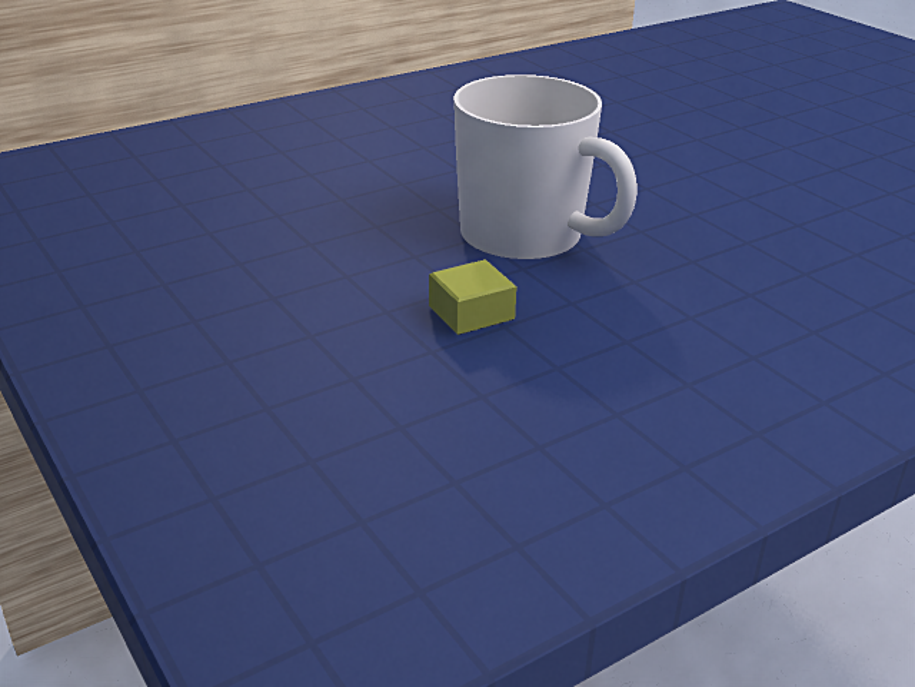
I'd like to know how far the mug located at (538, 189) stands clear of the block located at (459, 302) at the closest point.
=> 4 cm.
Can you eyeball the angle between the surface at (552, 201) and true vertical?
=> 4 degrees.
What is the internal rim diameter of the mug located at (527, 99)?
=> 8 cm.
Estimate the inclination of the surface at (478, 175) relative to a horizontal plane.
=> 86 degrees.
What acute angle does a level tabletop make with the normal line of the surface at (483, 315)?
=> 0 degrees.
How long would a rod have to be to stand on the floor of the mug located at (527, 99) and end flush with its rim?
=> 8 cm.
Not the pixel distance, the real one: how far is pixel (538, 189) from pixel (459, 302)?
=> 9 cm.
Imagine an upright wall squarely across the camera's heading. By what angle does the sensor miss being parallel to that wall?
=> 33 degrees.
